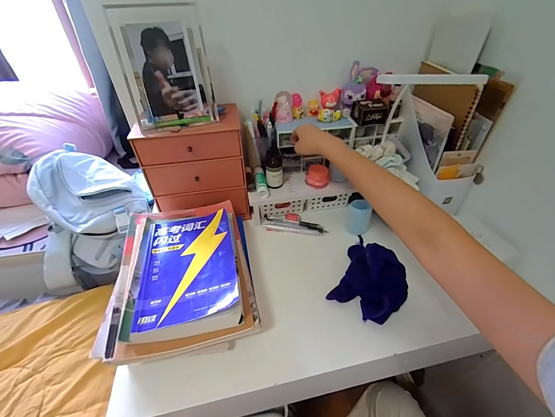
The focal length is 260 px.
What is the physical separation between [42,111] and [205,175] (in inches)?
30.26

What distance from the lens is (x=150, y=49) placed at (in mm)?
449

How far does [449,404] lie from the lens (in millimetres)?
679

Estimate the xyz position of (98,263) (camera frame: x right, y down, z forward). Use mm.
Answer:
(-486, 150, 711)

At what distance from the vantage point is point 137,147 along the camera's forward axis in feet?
1.63

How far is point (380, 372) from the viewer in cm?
58.4

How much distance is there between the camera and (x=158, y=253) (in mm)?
443

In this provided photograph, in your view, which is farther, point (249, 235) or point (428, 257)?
point (249, 235)

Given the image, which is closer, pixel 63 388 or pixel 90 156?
pixel 63 388

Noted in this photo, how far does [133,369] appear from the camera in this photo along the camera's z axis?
0.40 meters

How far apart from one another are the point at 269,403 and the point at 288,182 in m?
0.47

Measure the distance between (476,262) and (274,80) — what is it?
0.60m

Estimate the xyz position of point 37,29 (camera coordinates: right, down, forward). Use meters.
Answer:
(-1.297, -0.963, 1.413)

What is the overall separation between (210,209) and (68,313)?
507 millimetres

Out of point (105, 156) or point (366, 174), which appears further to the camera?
point (105, 156)

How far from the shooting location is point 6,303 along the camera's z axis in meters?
0.73

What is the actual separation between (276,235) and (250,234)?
2.39 inches

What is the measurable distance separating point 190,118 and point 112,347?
0.40 meters

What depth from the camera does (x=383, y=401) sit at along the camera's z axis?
0.57m

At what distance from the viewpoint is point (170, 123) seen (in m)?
0.51

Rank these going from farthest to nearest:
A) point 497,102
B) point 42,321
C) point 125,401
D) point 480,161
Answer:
1. point 42,321
2. point 480,161
3. point 497,102
4. point 125,401

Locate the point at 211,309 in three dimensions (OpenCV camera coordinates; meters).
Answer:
(-0.092, 0.140, 0.364)

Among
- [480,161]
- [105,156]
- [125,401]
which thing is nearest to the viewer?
[125,401]
